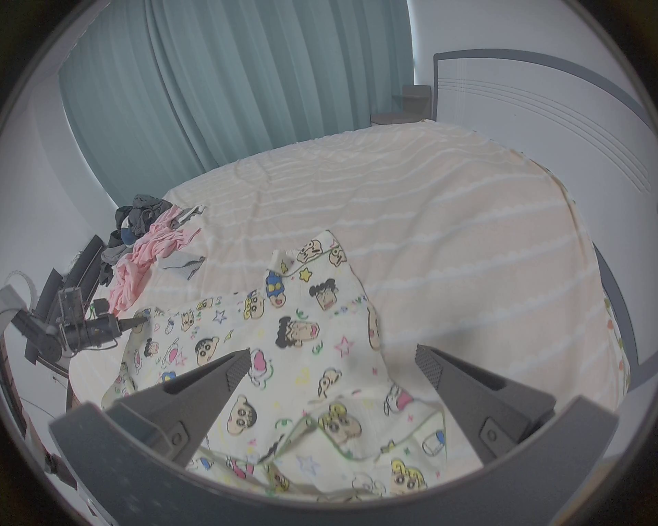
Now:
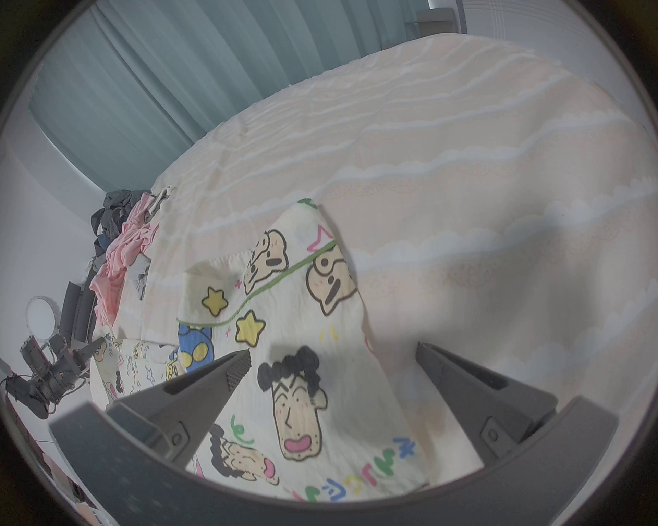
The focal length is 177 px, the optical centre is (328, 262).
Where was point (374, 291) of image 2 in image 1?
[350, 261]
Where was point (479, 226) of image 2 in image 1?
[388, 242]
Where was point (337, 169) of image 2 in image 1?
[336, 219]
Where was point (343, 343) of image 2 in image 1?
[340, 277]
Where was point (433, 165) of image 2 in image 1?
[376, 221]
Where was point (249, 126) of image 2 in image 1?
[271, 175]
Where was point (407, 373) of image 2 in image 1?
[361, 282]
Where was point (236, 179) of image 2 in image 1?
[275, 214]
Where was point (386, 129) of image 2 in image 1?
[360, 201]
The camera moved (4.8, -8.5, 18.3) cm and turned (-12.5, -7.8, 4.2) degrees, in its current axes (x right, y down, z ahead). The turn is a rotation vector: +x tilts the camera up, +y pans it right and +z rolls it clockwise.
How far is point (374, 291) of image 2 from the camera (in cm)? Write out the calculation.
In image 1: (350, 261)
Lens distortion: small
With the camera's turn undone = (350, 261) rotated by (12.5, 7.8, -4.2) degrees = (374, 218)
Disparity in y = 218 - 291 = -73 px
Pixels from centre = 218 - 262 = -44 px
Depth = (focal length * move down - pixels from centre * move ahead) / disparity = (177 * (-8.5) - (-44) * 18.3) / (-73) = (-1504.5 - (-805.2)) / (-73) = -699.3 / (-73) = 9.6 cm
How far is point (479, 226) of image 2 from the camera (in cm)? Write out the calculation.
In image 1: (388, 242)
Lens distortion: too large to triangulate
Estimated depth ≈ 8.4 cm
